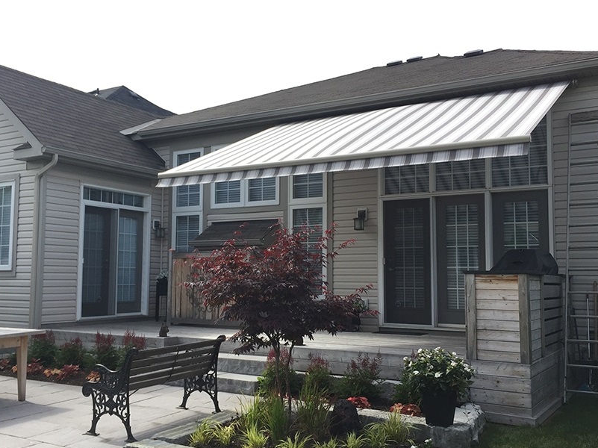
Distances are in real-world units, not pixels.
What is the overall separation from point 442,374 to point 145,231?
894cm

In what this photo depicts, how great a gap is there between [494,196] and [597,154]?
157 cm

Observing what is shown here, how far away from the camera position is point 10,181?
11274mm

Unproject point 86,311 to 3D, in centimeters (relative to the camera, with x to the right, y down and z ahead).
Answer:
(-426, 176, 1174)

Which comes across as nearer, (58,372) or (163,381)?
(163,381)

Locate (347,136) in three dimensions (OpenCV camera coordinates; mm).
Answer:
(711, -1291, 8817)

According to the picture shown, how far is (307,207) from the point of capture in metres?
11.5

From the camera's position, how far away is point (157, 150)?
13.7m

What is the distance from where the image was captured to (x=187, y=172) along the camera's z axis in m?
9.12

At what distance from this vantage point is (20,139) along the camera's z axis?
11.3 metres

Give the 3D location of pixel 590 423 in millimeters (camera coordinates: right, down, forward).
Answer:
(3049, 2096, 6363)

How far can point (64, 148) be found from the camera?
10.9 metres

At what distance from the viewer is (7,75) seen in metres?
12.6

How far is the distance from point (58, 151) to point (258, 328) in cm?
675

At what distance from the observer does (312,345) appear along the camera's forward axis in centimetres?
830

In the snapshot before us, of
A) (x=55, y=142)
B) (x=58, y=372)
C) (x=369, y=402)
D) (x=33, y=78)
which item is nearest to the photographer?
(x=369, y=402)

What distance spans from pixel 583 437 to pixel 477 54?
367 inches

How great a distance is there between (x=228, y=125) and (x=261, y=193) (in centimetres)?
159

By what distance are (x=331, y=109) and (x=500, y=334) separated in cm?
595

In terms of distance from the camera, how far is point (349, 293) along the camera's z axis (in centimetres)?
1071

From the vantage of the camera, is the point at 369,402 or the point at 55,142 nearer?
the point at 369,402

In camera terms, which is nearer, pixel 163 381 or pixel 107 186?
pixel 163 381

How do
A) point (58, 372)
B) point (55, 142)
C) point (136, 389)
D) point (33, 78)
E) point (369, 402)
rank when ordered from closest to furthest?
point (136, 389), point (369, 402), point (58, 372), point (55, 142), point (33, 78)
